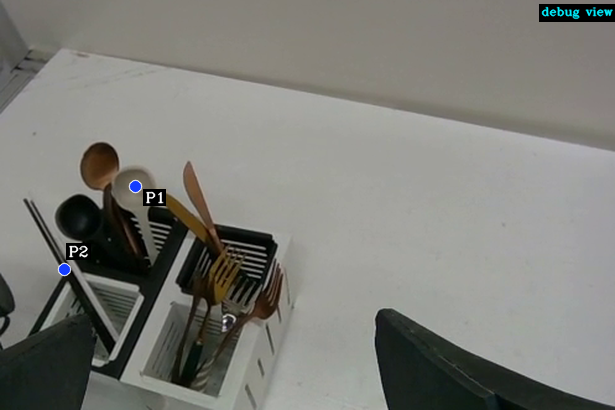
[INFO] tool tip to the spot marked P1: 39 cm
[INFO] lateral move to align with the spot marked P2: Left 18 cm
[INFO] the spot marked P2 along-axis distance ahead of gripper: 22 cm
